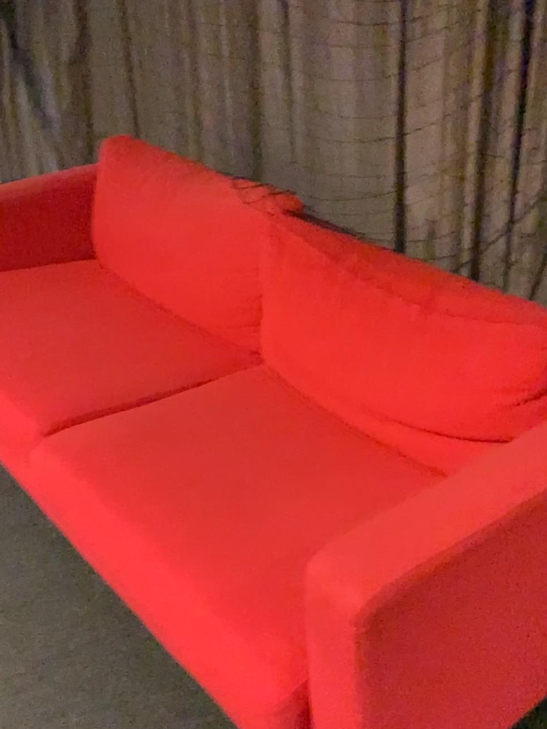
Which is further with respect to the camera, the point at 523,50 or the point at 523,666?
the point at 523,50

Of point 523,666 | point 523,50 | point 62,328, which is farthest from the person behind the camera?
point 62,328

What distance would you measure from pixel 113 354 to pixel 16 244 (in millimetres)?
707

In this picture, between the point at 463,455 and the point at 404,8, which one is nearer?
the point at 463,455

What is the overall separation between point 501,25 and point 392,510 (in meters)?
1.12

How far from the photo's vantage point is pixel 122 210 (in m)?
2.67

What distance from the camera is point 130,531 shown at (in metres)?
1.65

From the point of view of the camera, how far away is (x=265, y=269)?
210 centimetres

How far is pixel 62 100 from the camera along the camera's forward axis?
3.55m

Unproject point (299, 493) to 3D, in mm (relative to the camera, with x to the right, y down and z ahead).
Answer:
(49, 242, 1720)

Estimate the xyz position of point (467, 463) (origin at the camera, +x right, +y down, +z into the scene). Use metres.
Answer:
(0.31, 0.16, 1.45)

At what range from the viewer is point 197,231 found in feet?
7.81

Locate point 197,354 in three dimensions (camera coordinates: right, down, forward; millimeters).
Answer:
(-192, -28, 2298)

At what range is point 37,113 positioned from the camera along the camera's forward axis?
3650 millimetres

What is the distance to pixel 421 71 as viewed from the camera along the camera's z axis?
6.80 ft

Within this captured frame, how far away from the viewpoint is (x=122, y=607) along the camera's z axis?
205cm

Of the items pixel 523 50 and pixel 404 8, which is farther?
pixel 404 8

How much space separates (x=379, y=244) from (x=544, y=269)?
0.58 m

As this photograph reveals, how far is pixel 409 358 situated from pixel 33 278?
1.36 meters

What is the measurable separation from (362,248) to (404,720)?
106 cm

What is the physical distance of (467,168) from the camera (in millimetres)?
2025

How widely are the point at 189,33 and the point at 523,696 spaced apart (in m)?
2.24

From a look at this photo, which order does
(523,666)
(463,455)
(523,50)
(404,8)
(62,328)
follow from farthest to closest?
(62,328) > (404,8) > (523,50) > (463,455) > (523,666)
